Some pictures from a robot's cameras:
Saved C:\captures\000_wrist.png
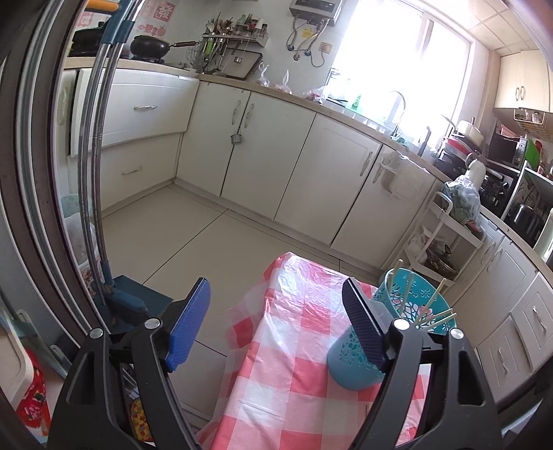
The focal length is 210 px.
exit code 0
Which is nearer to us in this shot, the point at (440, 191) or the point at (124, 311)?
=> the point at (124, 311)
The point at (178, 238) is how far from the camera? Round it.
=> approx. 97 centimeters
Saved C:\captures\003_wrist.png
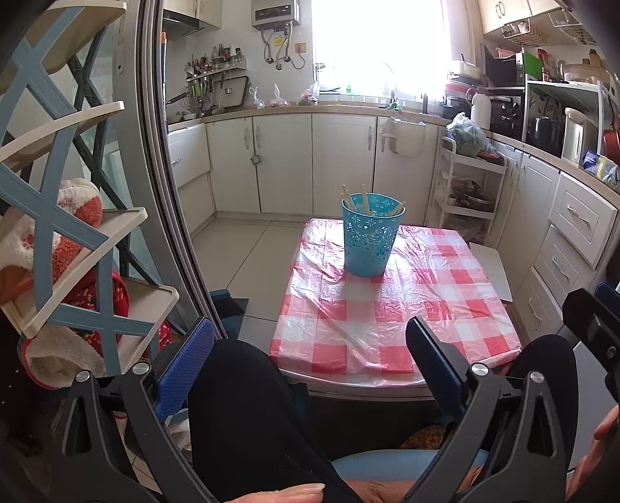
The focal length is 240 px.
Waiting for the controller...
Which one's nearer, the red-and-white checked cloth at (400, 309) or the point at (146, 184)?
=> the point at (146, 184)
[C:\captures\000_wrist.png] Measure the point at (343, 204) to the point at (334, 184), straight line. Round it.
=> approx. 12 centimeters
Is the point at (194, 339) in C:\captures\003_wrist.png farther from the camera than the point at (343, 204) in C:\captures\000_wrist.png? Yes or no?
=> no
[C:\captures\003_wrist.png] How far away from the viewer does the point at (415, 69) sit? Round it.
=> approx. 131 centimeters
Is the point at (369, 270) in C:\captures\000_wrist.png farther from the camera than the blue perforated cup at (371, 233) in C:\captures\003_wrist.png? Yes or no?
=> yes
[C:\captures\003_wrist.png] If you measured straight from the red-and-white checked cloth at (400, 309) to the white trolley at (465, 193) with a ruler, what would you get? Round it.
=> approx. 102 centimeters
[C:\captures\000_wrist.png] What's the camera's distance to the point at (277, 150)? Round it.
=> approx. 108 centimeters
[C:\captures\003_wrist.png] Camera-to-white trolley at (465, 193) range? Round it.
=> approx. 107 centimeters
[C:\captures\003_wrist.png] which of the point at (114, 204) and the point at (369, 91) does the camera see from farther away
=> the point at (369, 91)
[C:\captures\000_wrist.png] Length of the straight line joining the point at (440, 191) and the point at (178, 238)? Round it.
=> approx. 138 centimeters
